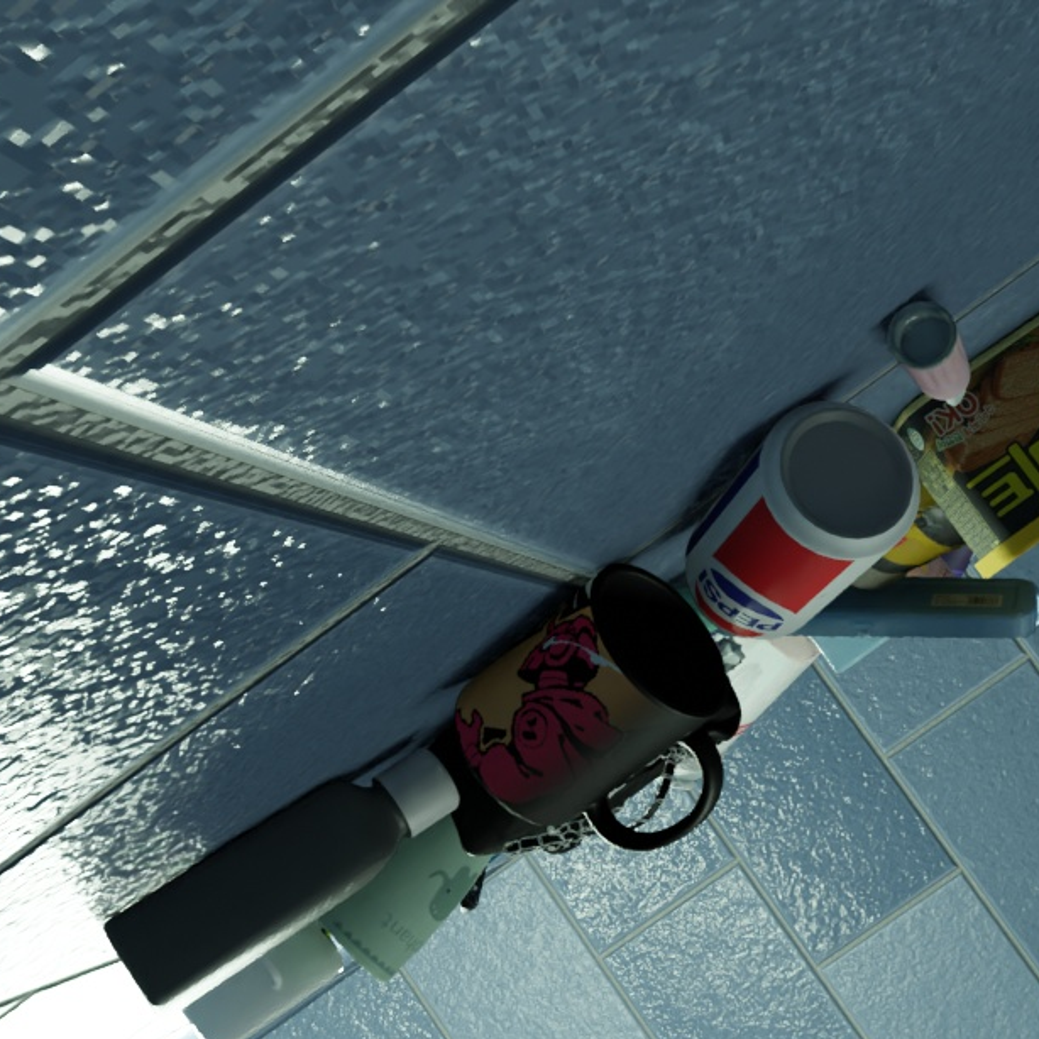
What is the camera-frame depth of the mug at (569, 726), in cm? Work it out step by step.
Edges: (436, 748), (722, 656)
Physical size across the view ≈ 13.8 cm
Apparent size = √((722 − 436)² + (748 − 656)²) = 300 px
Focal length ≈ 1550 px
Depth = focal length × physical size / apparent size = 1550 × 13.8 / 300 = 71.3 cm
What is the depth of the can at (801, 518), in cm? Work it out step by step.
Edges: (882, 421), (716, 628)
Physical size across the view ≈ 11.8 cm
Apparent size = √((882 − 716)² + (628 − 421)²) = 265 px
Depth = focal length × physical size / apparent size = 1550 × 11.8 / 265 = 69.0 cm
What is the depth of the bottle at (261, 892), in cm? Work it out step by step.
Edges: (129, 973), (446, 770)
Physical size across the view ≈ 18.3 cm
Apparent size = √((446 − 129)² + (973 − 770)²) = 376 px
Depth = focal length × physical size / apparent size = 1550 × 18.3 / 376 = 75.4 cm
